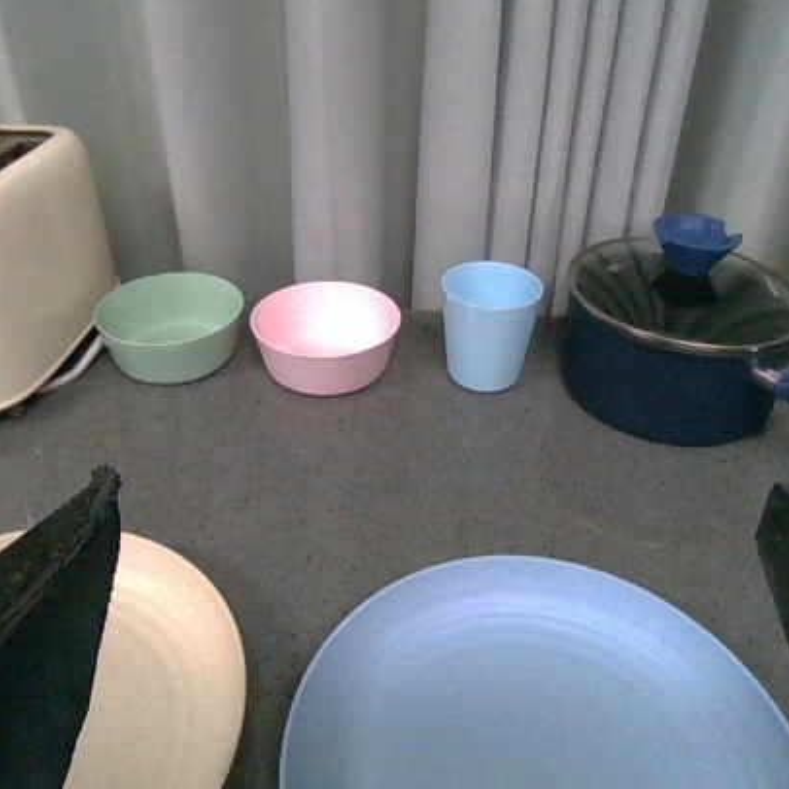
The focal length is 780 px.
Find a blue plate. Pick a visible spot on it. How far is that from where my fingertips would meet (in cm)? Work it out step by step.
Where the fingertips would meet: at (430, 505), depth ≈ 10.0 cm
Blue plate: at (545, 694), depth ≈ 37.6 cm
Ahead = object depth - fingertip depth = 37.6 - 10.0 = 27.6 cm
Right of the fingertips ≈ 7.8 cm
Down from the fingertips ≈ 15.5 cm
Distance = √(ahead² + right² + down²) = √(27.6² + 7.8² + 15.5²) = 32.6 cm
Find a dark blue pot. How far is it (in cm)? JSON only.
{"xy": [677, 360], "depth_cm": 51.2}
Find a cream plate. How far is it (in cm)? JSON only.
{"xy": [166, 653], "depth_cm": 38.7}
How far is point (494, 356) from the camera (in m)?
0.58
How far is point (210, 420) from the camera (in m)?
0.57
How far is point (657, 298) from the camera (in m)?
0.56
